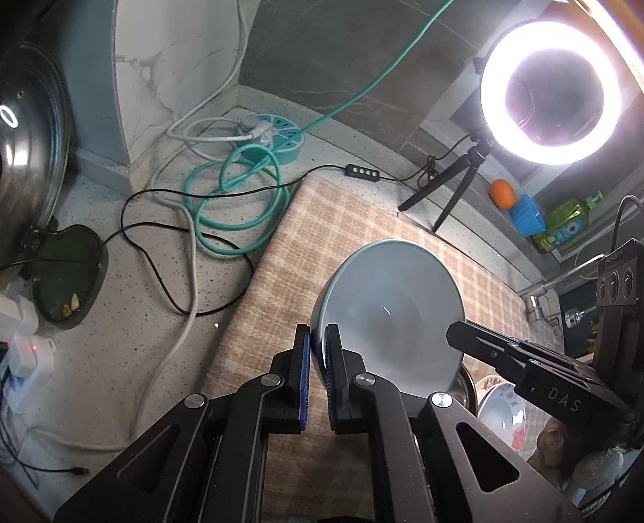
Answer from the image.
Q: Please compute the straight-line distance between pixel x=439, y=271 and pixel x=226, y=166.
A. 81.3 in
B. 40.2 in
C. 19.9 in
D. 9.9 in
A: D. 9.9 in
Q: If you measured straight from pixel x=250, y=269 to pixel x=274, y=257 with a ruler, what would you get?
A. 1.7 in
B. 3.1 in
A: A. 1.7 in
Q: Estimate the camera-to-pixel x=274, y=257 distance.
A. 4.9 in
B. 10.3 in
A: B. 10.3 in
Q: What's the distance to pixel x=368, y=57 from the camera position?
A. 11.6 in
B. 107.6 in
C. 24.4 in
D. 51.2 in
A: A. 11.6 in
